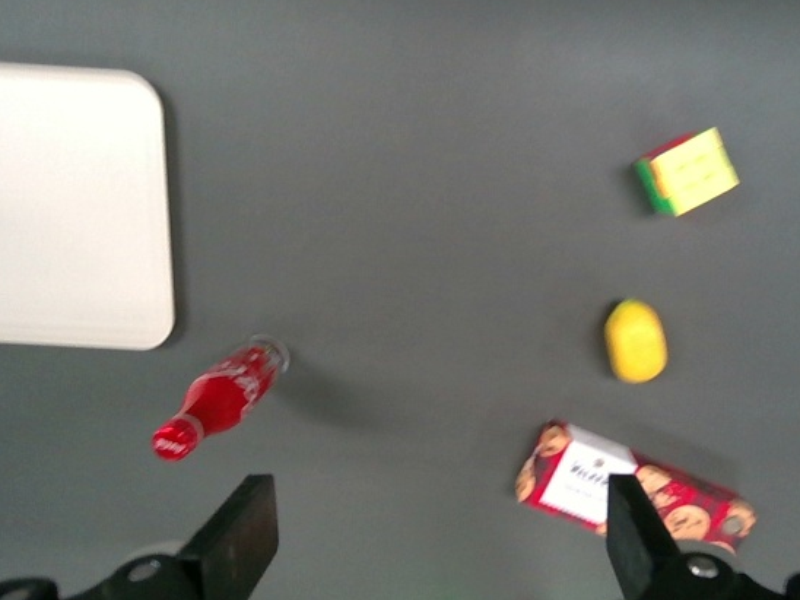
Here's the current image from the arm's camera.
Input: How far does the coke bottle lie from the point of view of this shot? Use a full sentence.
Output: The image puts the coke bottle at a depth of 47.6 cm.
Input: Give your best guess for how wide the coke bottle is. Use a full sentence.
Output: A gripper closing on the coke bottle needs an opening of about 5.1 cm.
